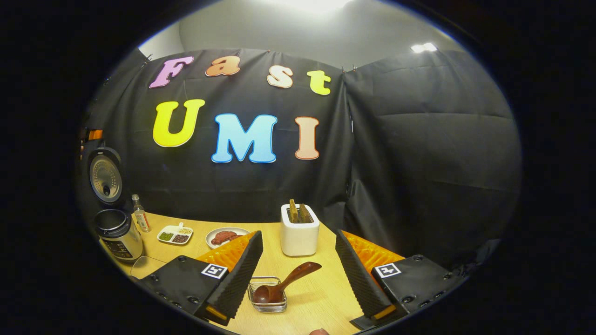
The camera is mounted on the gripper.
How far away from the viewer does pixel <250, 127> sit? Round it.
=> 81 cm
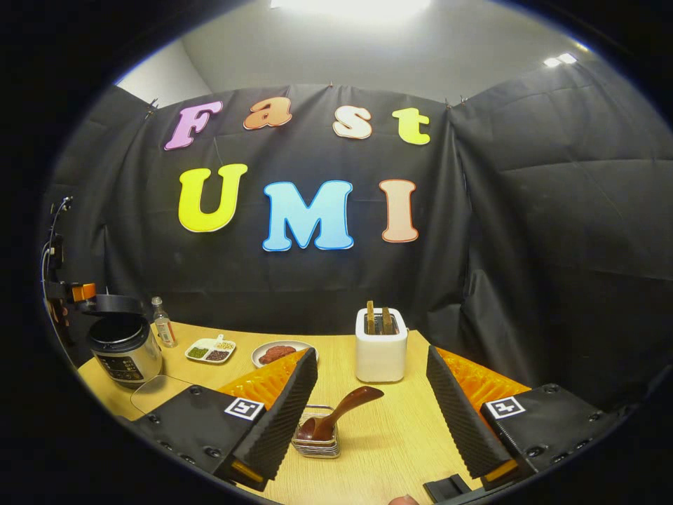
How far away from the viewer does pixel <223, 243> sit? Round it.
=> 87 cm
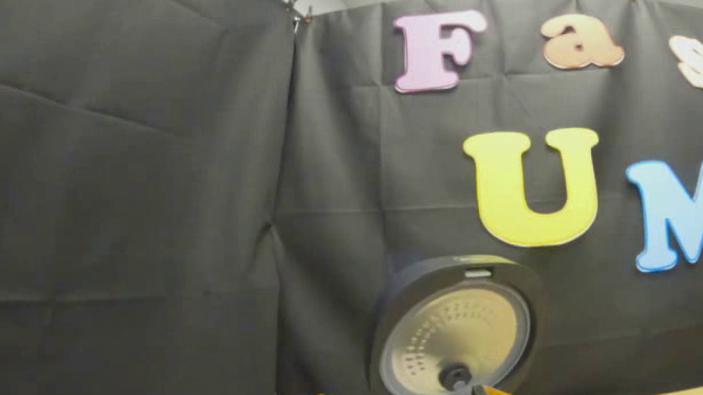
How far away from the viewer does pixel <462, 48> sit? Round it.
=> 104 cm
